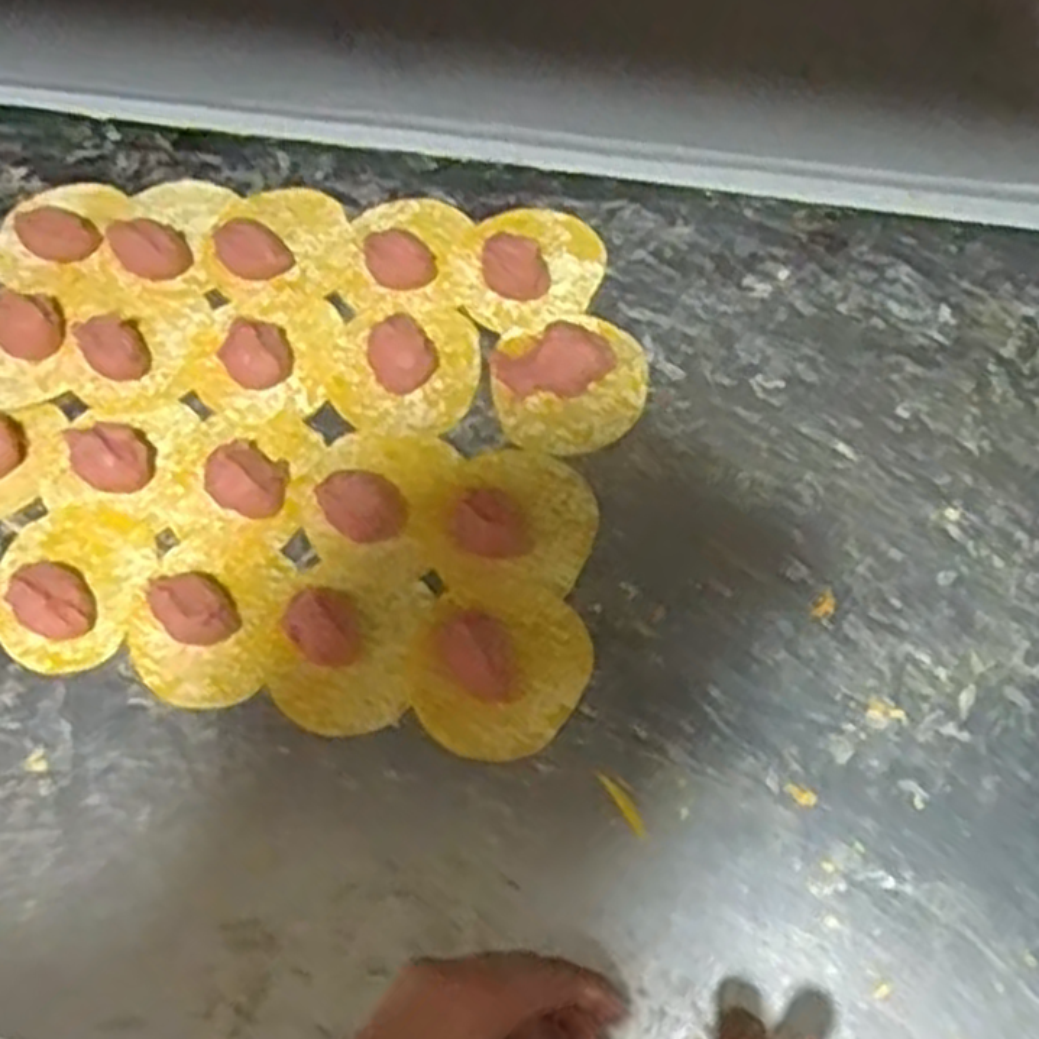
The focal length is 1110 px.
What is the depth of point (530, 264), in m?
0.578
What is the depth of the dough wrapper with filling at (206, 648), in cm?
51.5
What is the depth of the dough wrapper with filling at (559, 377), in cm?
56.2
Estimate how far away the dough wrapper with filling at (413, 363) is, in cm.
56.8
